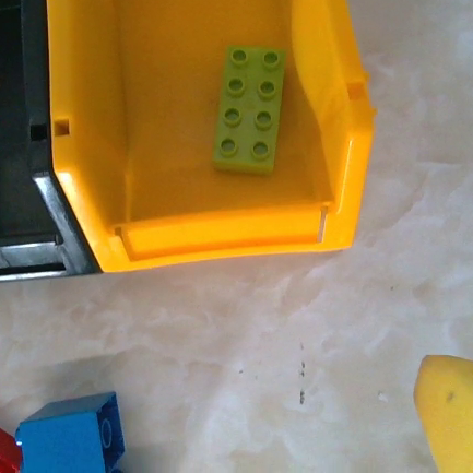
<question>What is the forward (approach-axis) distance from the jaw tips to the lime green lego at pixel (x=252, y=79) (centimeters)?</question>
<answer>16.1 centimeters.</answer>
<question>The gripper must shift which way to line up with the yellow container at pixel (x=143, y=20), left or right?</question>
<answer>Left.</answer>
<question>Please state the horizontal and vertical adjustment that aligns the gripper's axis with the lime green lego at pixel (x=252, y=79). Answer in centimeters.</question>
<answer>Right by 2.6 centimeters and up by 3.9 centimeters.</answer>
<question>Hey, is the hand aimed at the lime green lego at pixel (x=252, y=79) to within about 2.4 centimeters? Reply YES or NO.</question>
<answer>NO.</answer>
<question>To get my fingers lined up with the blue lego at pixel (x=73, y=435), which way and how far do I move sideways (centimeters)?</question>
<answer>Left by 6.1 centimeters.</answer>
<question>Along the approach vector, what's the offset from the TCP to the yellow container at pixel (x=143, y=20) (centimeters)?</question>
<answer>20.9 centimeters.</answer>
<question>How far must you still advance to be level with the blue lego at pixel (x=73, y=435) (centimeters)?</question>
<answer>6.6 centimeters.</answer>
